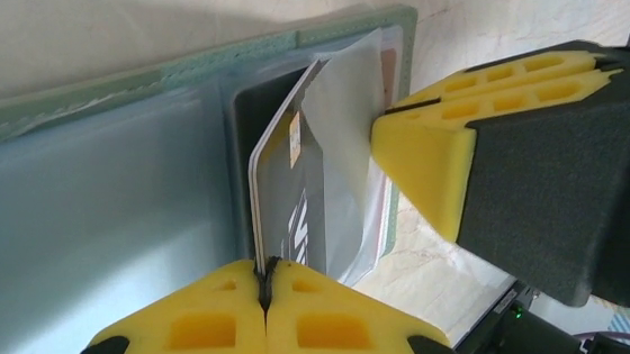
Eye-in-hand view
<question>The gripper should point straight at the dark card located at (287, 188). How far must it move in each in-plane direction? Say it as you would aloud.</question>
<answer>five millimetres to the right and eleven millimetres up</answer>
<question>How far does the hand have to reach forward to get level with the dark card located at (287, 188)? Say it as you would aloud.</question>
<answer>twenty-two millimetres</answer>
